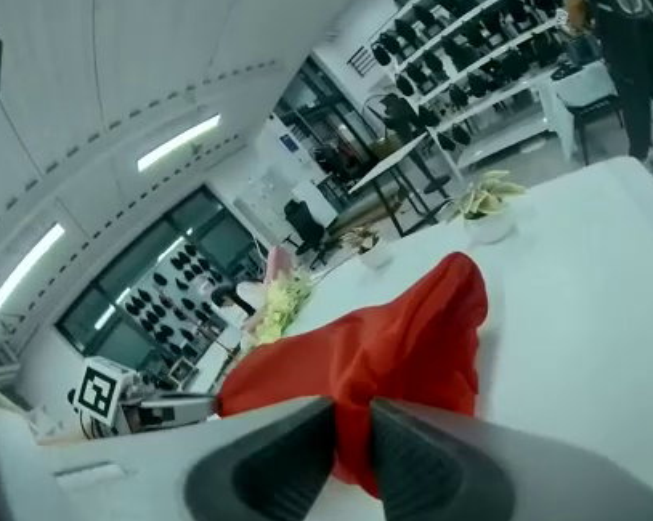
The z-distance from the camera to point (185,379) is 3.2 m.
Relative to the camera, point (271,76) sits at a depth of 3.1 m.
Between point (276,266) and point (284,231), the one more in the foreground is point (276,266).
